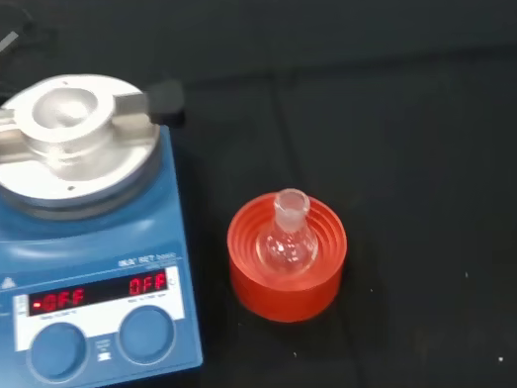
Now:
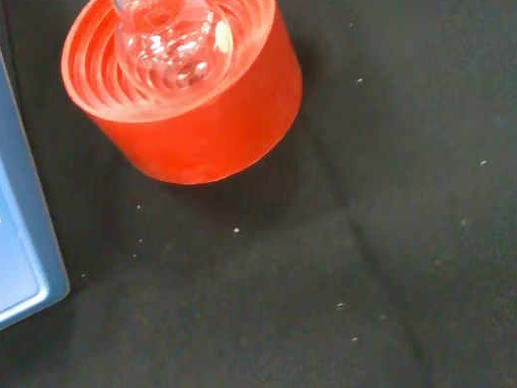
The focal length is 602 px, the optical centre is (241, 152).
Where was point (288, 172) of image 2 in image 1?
[325, 330]
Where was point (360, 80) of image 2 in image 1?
[372, 290]
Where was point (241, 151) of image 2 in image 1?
[305, 312]
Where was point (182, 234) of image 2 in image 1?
[264, 347]
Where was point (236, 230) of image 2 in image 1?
[294, 353]
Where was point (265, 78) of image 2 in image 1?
[331, 282]
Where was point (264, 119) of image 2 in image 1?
[322, 299]
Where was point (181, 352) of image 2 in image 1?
out of view
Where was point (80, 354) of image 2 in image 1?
out of view
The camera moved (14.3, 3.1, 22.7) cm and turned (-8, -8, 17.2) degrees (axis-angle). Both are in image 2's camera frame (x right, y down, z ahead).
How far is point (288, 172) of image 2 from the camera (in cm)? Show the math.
In image 1: (325, 330)
Lens distortion: small
Corrected for the turn = (325, 330) rotated by (8, 8, -17.2) degrees = (446, 202)
Shift in x = 446 - 288 = 158 px
Pixels from centre = 446 - 241 = 205 px
Depth = (focal length * move right - pixels from centre * move ahead) / shift = (602 * 14.3 - 205 * 22.7) / 158 = (8608.6 - 4653.5) / 158 = 3955.1 / 158 = 25.0 cm
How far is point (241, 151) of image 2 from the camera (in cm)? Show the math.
In image 1: (305, 312)
Lens distortion: small
Corrected for the turn = (305, 312) rotated by (8, 8, -17.2) degrees = (421, 191)
Shift in x = 421 - 241 = 180 px
Pixels from centre = 421 - 241 = 180 px
Depth = (focal length * move right - pixels from centre * move ahead) / shift = (602 * 14.3 - 180 * 22.7) / 180 = (8608.6 - 4086) / 180 = 4522.6 / 180 = 25.1 cm
